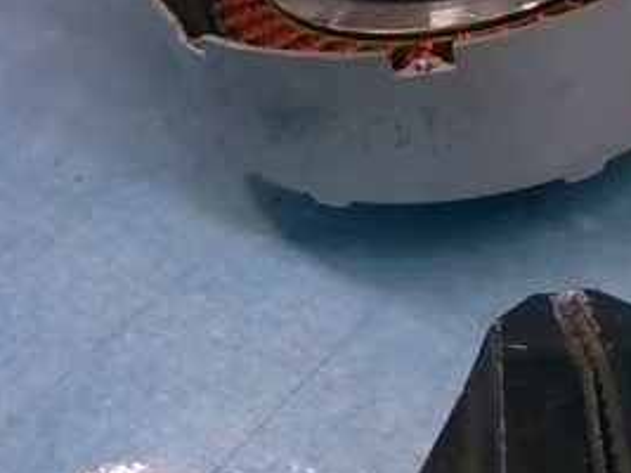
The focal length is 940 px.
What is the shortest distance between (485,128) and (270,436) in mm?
49

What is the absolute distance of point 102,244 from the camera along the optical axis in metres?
0.163

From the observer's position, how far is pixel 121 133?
0.615ft

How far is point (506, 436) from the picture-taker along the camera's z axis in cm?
6.8

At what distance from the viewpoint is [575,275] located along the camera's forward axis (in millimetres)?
128

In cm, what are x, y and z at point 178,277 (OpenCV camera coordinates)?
(-2.1, 0.6, 15.1)

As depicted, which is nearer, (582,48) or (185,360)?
(582,48)

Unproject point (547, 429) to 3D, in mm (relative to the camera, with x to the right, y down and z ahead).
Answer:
(17, 15, 69)

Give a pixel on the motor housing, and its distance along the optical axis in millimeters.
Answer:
[459,46], 115 millimeters

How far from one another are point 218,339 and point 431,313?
0.102ft

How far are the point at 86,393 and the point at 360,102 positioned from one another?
0.057 m

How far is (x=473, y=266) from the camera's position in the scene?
0.442 ft

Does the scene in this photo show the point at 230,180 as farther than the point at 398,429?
Yes

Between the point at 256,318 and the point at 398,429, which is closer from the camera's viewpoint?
the point at 398,429

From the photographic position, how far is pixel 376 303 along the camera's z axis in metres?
0.135

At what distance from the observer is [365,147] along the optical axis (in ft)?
0.416

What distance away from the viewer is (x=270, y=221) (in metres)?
0.154

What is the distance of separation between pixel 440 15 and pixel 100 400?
0.238 feet
